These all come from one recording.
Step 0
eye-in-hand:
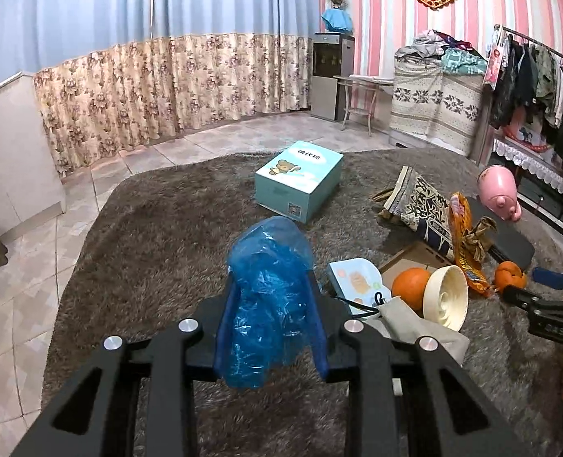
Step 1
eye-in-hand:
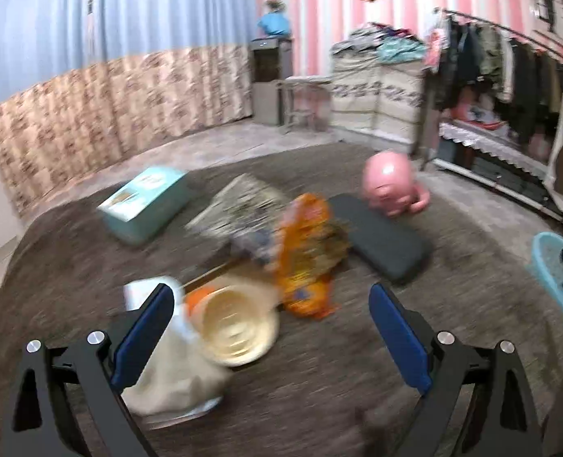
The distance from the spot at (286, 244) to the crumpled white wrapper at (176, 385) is 6.4 inches.
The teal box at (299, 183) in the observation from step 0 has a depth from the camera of 10.6 inches.
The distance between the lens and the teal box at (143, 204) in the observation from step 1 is 10.6 inches.
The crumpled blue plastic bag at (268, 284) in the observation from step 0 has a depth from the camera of 4.3 inches.
